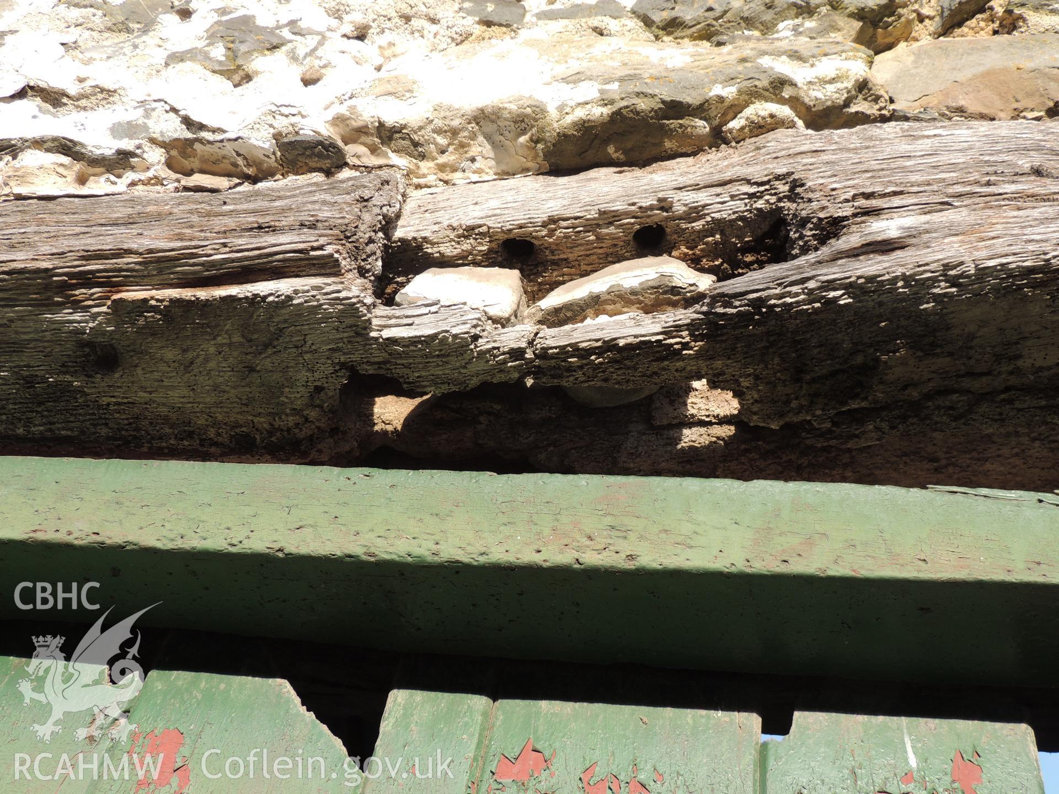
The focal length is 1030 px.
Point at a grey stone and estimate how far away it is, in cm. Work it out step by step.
Position in the image: (233, 46)
Endpoints: (166, 65), (283, 36)
Span in the image = sqrt((283 - 166)^2 + (65 - 36)^2) = 121 px
Actual span: about 8.4 cm
Depth = focal length * actual span / span in the image = 1030 * 8.4 / 121 = 71.5 cm
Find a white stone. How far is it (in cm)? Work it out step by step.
Position in the image: (622, 292)
Endpoints: (528, 314), (712, 275)
Span in the image = sqrt((712 - 528)^2 + (314 - 275)^2) = 188 px
Actual span: about 9.9 cm
Depth = focal length * actual span / span in the image = 1030 * 9.9 / 188 = 54.2 cm
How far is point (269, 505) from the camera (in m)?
0.50
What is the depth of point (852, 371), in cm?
49.7
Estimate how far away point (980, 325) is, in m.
0.47
